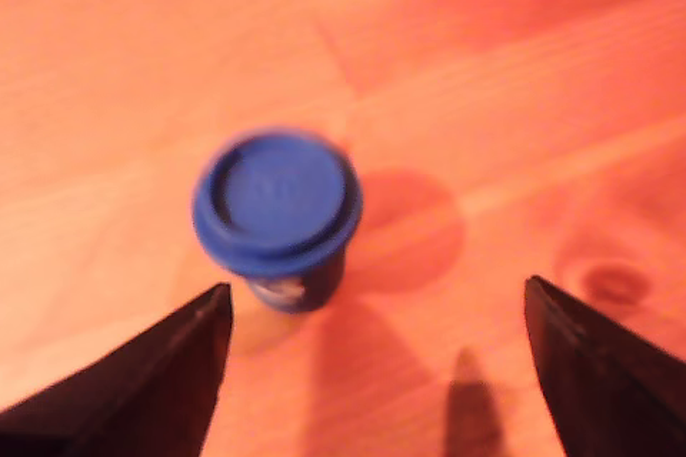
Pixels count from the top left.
Q: Which of the table at (60, 23) and the blue capsule at (279, 214) is the camera farther from?
Options: the blue capsule | the table
A: the table
Q: Now find how far the table at (60, 23) is from the blue capsule at (279, 214).
Options: 3.6 centimeters | 5.7 centimeters | 9.0 centimeters | 14.3 centimeters
A: 14.3 centimeters
Q: What width must the gripper clear to close on the blue capsule at (279, 214)?
Options: 9.8 centimeters | 5.8 centimeters | 2.0 centimeters | 3.5 centimeters
A: 3.5 centimeters
